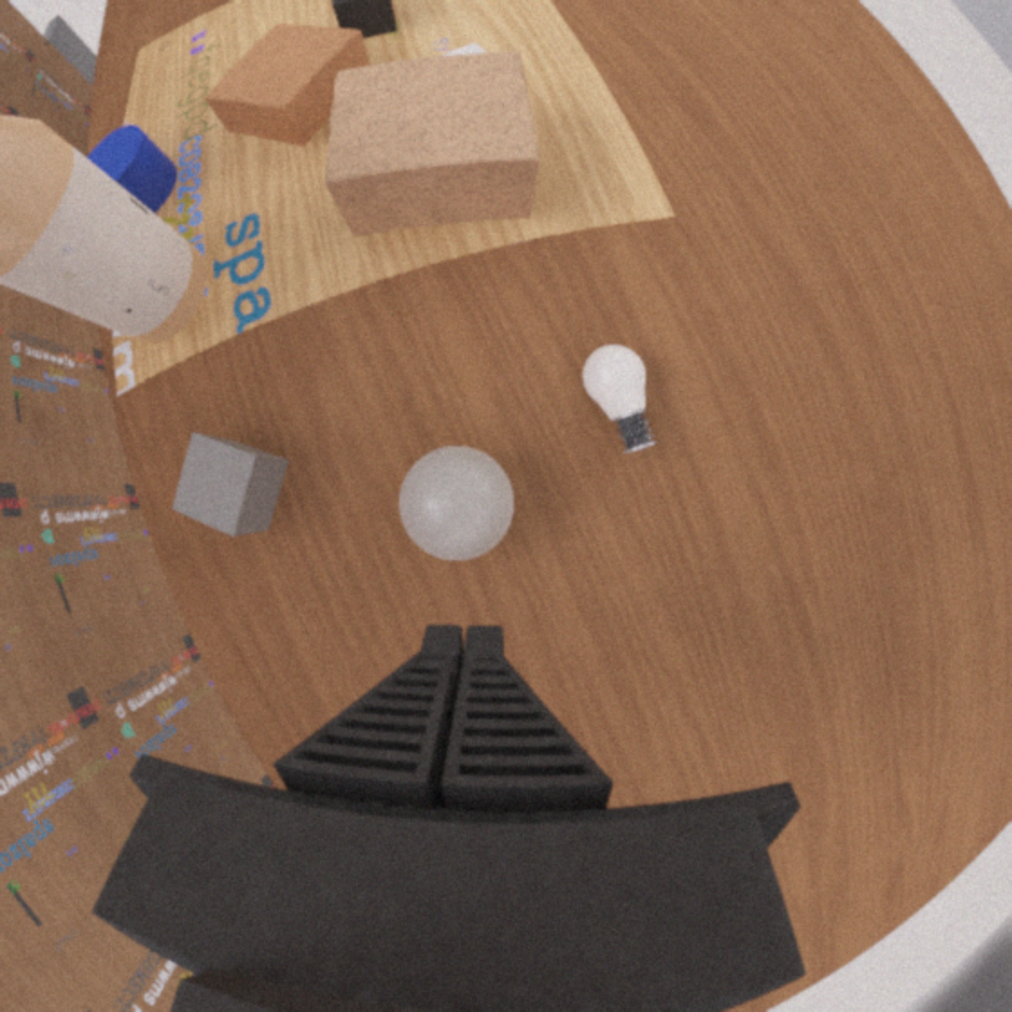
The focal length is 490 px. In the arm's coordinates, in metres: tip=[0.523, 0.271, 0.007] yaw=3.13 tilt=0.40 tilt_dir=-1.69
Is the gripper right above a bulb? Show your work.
Bulb: pixel (620, 393)
Spot straight below the gripper: (476, 585)
Error right in the picture ~ 0.051 m
Error up in the picture ~ 0.073 m
Picture right, in the arm's axes = (cos(yaw), sin(yaw)) = (cos(3.13), sin(3.13)) = (-1.000, 0.012)
Picture up, in the arm's axes = (-sin(yaw), cos(yaw)) = (-0.012, -1.000)
Move = error right * picture right + error up * picture up = 0.051 * (-1.000, 0.012) + 0.073 * (-0.012, -1.000) = (-0.052, -0.072) m
Goal = tip + move = (0.523, 0.271) + (-0.052, -0.072) = (0.471, 0.199) m
Length of the move = sqrt((-0.052)**2 + (-0.072)**2) = 0.089 m
Lined up (within 0.02 m)? 0.089 >= 0.02, so no
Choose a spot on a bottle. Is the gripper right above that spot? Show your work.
Bottle: pixel (89, 241)
Spot straight below the gripper: (476, 585)
Error right in the picture ~ -0.131 m
Error up in the picture ~ 0.122 m
Picture right, in the arm's axes = (cos(yaw), sin(yaw)) = (cos(3.13), sin(3.13)) = (-1.000, 0.012)
Picture up, in the arm's axes = (-sin(yaw), cos(yaw)) = (-0.012, -1.000)
Move = error right * picture right + error up * picture up = -0.131 * (-1.000, 0.012) + 0.122 * (-0.012, -1.000) = (0.130, -0.124) m
Goal = tip + move = (0.523, 0.271) + (0.130, -0.124) = (0.653, 0.147) m
Length of the move = sqrt(0.130**2 + (-0.124)**2) = 0.180 m
Lined up (within 0.02 m)? 0.180 >= 0.02, so no
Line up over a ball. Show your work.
Ball: pixel (456, 503)
Spot straight below the gripper: (476, 585)
Error right in the picture ~ -0.005 m
Error up in the picture ~ 0.034 m
Picture right, in the arm's axes = (cos(yaw), sin(yaw)) = (cos(3.13), sin(3.13)) = (-1.000, 0.012)
Picture up, in the arm's axes = (-sin(yaw), cos(yaw)) = (-0.012, -1.000)
Move = error right * picture right + error up * picture up = -0.005 * (-1.000, 0.012) + 0.034 * (-0.012, -1.000) = (0.005, -0.034) m
Goal = tip + move = (0.523, 0.271) + (0.005, -0.034) = (0.528, 0.237) m
Length of the move = sqrt(0.005**2 + (-0.034)**2) = 0.034 m
Lined up before the move (within 0.02 m)? 0.034 >= 0.02, so no
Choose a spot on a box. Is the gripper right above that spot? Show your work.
Box: pixel (432, 143)
Spot straight below the gripper: (476, 585)
Error right in the picture ~ -0.017 m
Error up in the picture ~ 0.163 m
Picture right, in the arm's axes = (cos(yaw), sin(yaw)) = (cos(3.13), sin(3.13)) = (-1.000, 0.012)
Picture up, in the arm's axes = (-sin(yaw), cos(yaw)) = (-0.012, -1.000)
Move = error right * picture right + error up * picture up = -0.017 * (-1.000, 0.012) + 0.163 * (-0.012, -1.000) = (0.015, -0.163) m
Goal = tip + move = (0.523, 0.271) + (0.015, -0.163) = (0.538, 0.108) m
Length of the move = sqrt(0.015**2 + (-0.163)**2) = 0.164 m
Lined up (within 0.02 m)? 0.164 >= 0.02, so no
